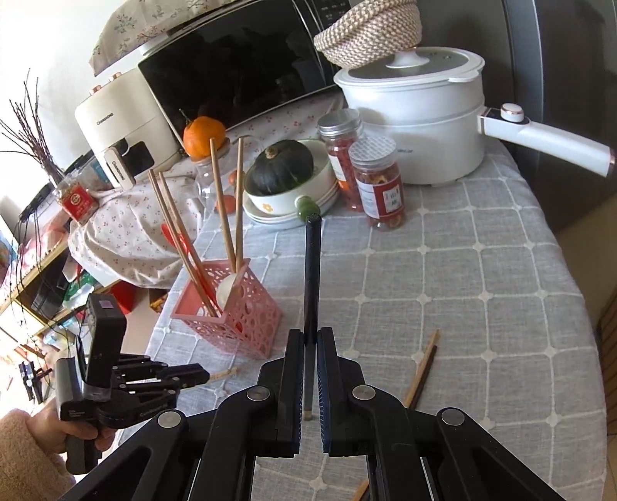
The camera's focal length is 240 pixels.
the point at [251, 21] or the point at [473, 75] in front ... The point at [473, 75].
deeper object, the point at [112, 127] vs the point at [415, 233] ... The point at [112, 127].
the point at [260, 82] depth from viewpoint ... 0.50 metres.
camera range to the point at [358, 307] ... 0.32 metres.
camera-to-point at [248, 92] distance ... 0.51 metres.
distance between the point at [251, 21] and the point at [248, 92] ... 0.16 metres.
